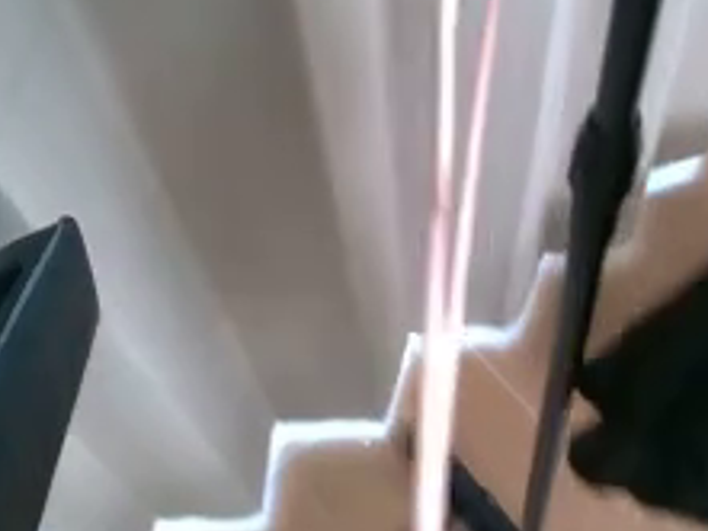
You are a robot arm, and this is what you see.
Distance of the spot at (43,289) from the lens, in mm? 135
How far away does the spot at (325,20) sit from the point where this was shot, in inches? 27.7
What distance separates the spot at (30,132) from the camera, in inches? 25.5
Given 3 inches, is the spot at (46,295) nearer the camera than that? no
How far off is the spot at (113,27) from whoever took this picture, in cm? 70.7
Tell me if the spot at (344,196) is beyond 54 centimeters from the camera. yes
